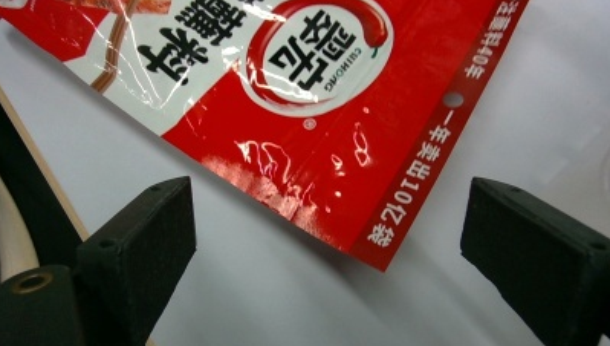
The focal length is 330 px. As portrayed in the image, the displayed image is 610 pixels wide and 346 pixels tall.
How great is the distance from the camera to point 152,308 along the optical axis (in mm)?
71

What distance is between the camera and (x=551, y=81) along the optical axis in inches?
6.25

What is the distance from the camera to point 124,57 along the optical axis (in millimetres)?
146

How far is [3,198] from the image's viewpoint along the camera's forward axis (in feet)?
0.464

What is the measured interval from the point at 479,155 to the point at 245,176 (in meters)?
0.101

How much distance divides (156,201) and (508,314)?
5.00 inches

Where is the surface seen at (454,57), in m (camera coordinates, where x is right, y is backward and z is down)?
(0.066, -0.147, -0.051)

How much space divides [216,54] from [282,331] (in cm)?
12.2

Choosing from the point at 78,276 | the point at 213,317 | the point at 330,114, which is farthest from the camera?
the point at 330,114

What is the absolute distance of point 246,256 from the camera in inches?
5.07

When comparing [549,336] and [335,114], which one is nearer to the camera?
[549,336]

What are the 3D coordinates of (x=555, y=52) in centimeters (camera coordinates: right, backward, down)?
(12.4, -16.4, -5.9)

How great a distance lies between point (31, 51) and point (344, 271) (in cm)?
18.4

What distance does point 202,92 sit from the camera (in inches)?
5.72

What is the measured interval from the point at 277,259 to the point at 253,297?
0.017 m

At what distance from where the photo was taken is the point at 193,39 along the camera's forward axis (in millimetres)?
155

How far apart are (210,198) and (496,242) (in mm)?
102

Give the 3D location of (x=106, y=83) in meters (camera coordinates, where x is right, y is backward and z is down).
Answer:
(-0.087, -0.143, -0.039)

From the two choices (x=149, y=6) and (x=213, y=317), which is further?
(x=149, y=6)

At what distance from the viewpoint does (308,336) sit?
4.71 inches

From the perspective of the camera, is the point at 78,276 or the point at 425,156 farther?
the point at 425,156

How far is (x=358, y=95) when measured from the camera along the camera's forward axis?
144 mm

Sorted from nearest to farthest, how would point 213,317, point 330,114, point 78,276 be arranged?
point 78,276 < point 213,317 < point 330,114
